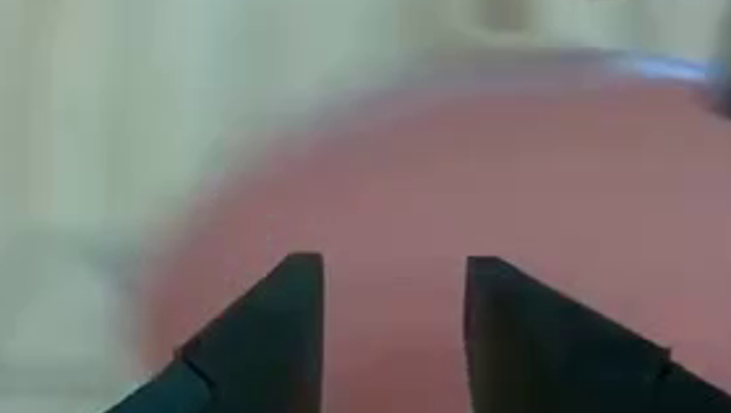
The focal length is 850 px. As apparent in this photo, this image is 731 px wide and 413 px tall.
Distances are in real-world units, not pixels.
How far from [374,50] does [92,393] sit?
20.9 centimetres

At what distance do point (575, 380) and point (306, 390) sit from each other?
0.03 m

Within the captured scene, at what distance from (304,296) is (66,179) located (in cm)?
32.8

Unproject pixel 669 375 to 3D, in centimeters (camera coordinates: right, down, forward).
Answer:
(2.6, 1.4, 7.4)

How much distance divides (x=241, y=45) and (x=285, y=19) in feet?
0.09

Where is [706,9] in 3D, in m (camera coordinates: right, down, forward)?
(0.178, -0.104, 0.447)

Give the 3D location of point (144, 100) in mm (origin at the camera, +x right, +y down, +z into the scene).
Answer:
(-107, -51, 402)

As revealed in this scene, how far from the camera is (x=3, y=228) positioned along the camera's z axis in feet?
1.25

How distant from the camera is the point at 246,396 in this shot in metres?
0.07

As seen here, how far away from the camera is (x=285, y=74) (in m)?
0.41

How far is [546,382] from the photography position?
77 millimetres

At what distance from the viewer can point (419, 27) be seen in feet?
1.40

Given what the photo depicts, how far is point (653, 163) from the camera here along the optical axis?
19.8 centimetres

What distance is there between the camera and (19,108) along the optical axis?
1.293 ft

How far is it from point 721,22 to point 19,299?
14.81 inches

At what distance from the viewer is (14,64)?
1.307 ft

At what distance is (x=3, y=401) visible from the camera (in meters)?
0.37
